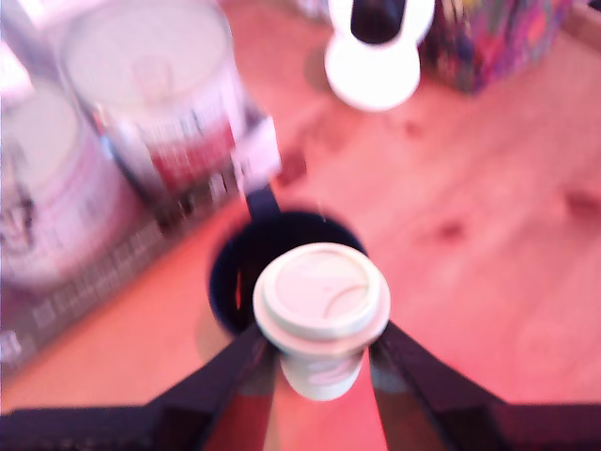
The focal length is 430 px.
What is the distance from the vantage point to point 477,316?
29.0cm

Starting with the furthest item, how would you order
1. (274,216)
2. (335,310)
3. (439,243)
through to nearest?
1. (439,243)
2. (274,216)
3. (335,310)

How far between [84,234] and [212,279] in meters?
0.09

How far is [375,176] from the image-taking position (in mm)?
346

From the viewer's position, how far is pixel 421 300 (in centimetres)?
29.7

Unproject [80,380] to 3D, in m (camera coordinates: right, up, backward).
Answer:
(-0.143, -0.101, -0.280)

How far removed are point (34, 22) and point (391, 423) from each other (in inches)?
11.65

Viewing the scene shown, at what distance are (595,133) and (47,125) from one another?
403 millimetres

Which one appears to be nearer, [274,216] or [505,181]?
[274,216]

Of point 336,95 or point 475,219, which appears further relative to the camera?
point 336,95

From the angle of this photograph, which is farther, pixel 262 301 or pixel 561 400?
pixel 561 400

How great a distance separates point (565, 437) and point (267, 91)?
376mm

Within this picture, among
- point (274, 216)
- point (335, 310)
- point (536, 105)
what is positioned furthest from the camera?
point (536, 105)

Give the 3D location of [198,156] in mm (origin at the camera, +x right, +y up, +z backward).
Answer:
(-64, 45, -274)

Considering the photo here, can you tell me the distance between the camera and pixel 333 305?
0.10m

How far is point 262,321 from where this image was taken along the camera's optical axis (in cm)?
10.1

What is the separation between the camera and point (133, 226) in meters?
0.27

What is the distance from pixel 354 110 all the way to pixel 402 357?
1.021 ft

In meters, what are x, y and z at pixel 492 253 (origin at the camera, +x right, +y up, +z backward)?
(0.140, -0.020, -0.311)

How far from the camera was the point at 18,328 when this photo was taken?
25.3 cm

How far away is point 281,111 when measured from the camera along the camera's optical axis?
38.0 cm

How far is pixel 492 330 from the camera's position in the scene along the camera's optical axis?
0.936 ft

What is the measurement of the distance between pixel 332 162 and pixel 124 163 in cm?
16.1
